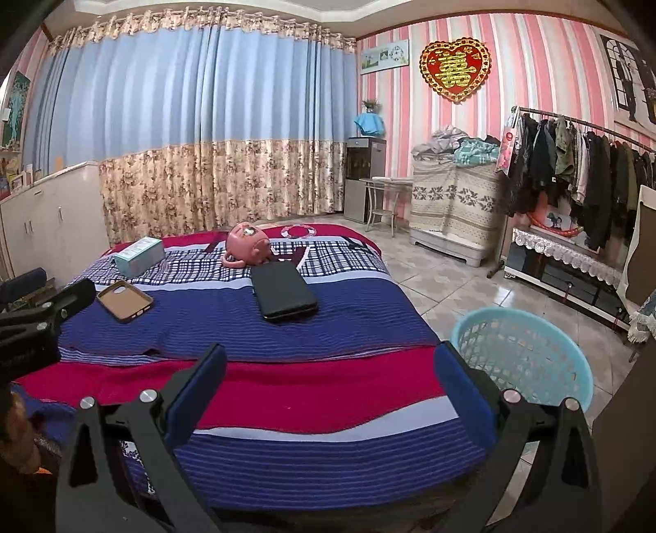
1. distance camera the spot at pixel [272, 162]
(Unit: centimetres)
Approximately 253.2 cm.
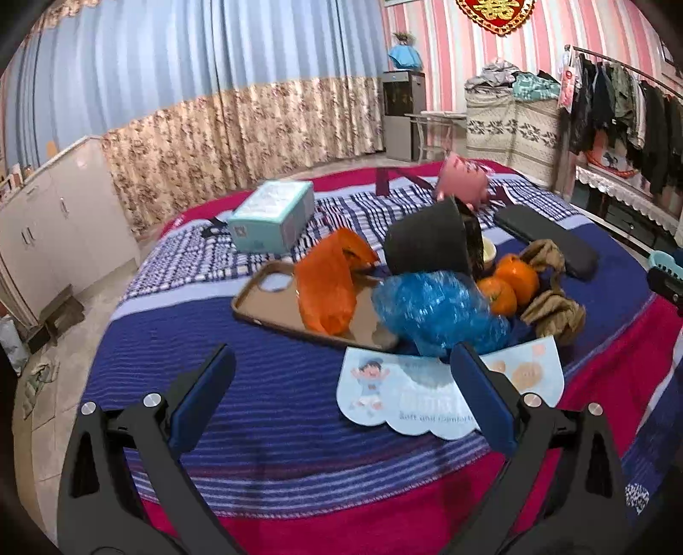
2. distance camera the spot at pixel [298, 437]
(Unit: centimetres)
Approximately 13.3 cm.
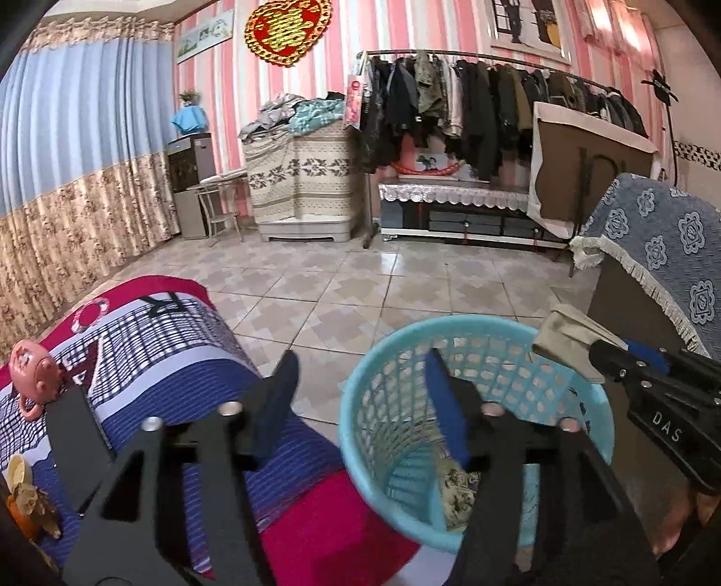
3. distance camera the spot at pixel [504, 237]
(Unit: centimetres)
Approximately 170.5 cm.
